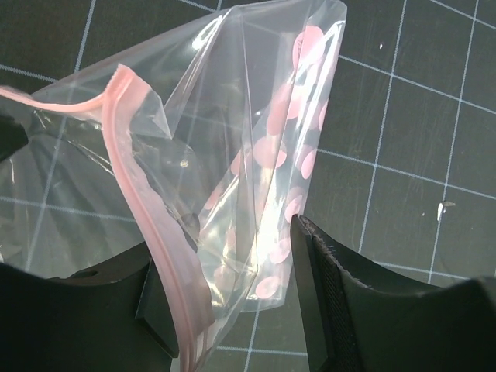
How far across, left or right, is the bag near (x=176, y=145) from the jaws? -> 6.7 centimetres left
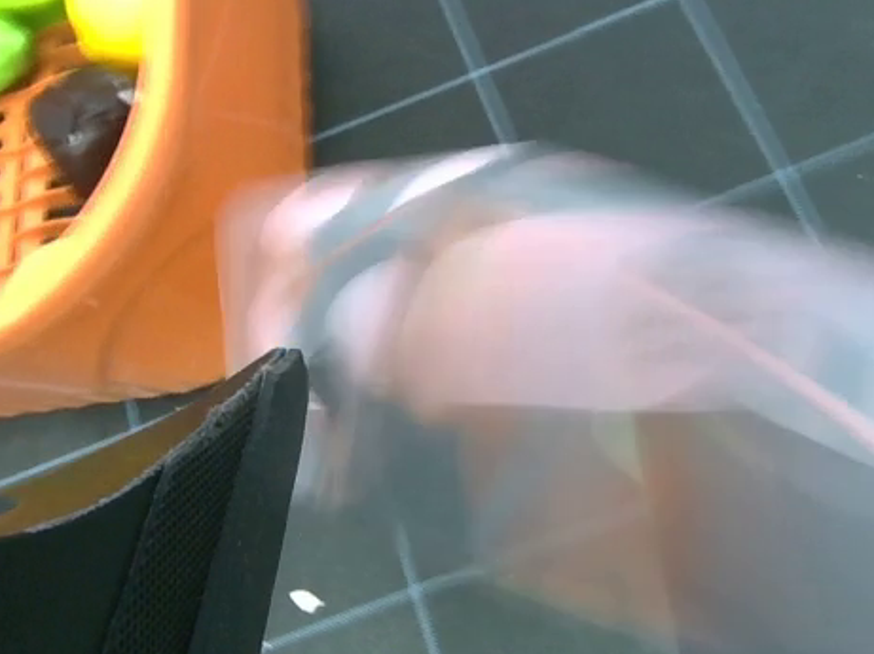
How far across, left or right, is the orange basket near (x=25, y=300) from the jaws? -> 10.5 centimetres left
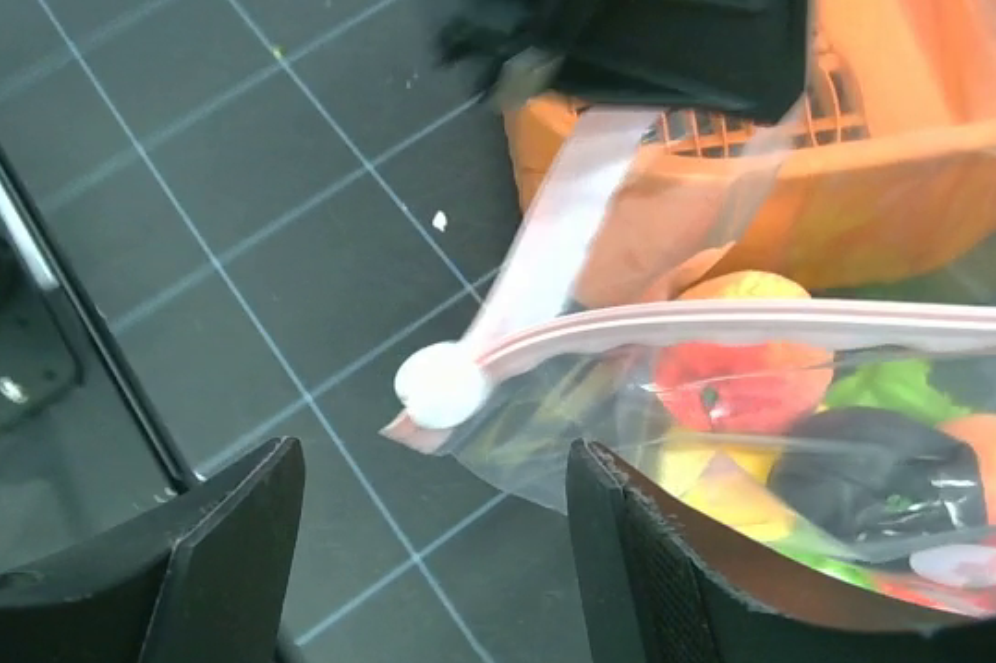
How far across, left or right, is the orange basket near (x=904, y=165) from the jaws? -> 15.1 centimetres right
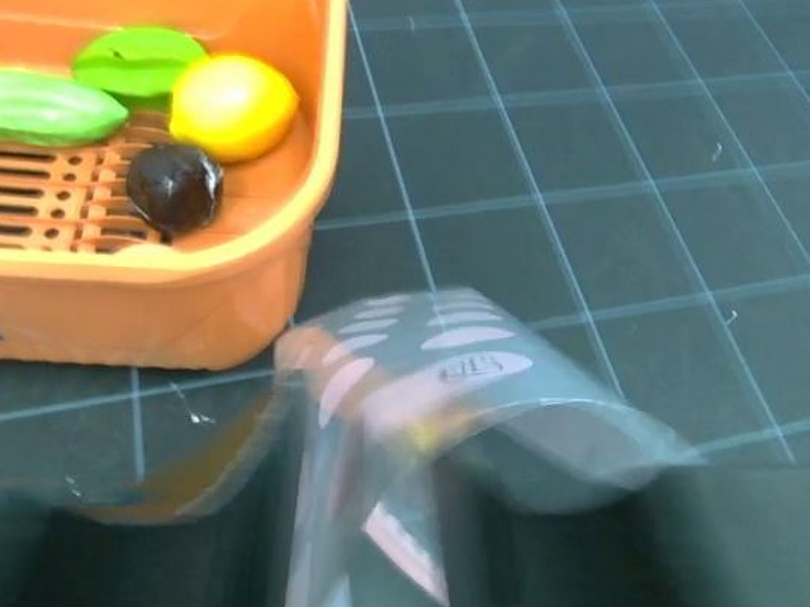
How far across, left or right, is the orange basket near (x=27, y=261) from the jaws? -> 12.7 centimetres left
